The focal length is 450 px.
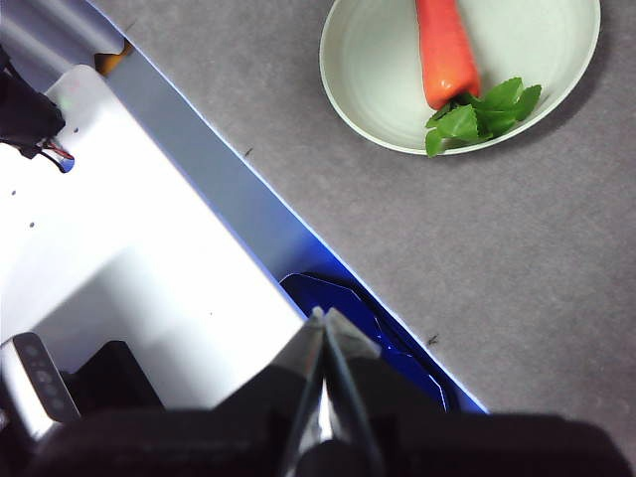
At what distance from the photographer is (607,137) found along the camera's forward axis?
0.304m

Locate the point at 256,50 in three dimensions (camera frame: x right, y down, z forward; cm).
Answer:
(-6.3, -17.1, 41.2)

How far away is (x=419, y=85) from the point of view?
0.352 m

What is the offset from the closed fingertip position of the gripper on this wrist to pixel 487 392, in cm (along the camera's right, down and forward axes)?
(10.4, 7.4, 15.5)

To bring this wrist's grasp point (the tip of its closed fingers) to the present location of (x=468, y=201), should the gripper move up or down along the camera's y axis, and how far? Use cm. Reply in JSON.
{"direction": "up", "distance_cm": 5.2}

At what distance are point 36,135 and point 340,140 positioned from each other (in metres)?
0.311

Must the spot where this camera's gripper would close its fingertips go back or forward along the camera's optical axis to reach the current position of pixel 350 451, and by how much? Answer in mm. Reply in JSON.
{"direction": "back", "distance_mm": 65}

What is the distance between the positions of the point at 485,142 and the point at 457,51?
6.8 centimetres

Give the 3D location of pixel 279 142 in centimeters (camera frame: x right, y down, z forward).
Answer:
(-3.9, -8.1, 38.2)

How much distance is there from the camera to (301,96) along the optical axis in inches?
15.19

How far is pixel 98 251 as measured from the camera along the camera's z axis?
41.4cm

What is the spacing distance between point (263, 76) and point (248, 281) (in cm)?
18.6

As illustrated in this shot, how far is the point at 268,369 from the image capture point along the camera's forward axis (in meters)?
0.095

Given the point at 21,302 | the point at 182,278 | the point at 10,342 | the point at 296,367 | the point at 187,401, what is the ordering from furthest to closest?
the point at 21,302 > the point at 182,278 > the point at 187,401 > the point at 10,342 > the point at 296,367

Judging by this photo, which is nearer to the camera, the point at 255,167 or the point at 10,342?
the point at 10,342

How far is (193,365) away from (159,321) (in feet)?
0.163

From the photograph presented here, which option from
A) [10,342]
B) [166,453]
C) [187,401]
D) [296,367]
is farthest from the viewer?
[187,401]

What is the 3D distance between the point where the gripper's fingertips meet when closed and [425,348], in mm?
193

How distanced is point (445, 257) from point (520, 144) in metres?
0.097

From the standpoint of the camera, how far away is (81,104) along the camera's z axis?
1.528ft

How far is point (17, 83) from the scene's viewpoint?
419 mm

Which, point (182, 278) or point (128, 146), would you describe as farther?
point (128, 146)

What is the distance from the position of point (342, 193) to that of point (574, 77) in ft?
0.580

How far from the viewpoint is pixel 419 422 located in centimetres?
5.7

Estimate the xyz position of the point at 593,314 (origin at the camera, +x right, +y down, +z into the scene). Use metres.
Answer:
(0.167, 0.048, 0.281)

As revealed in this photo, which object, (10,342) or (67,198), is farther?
(67,198)

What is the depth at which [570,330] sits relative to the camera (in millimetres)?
283
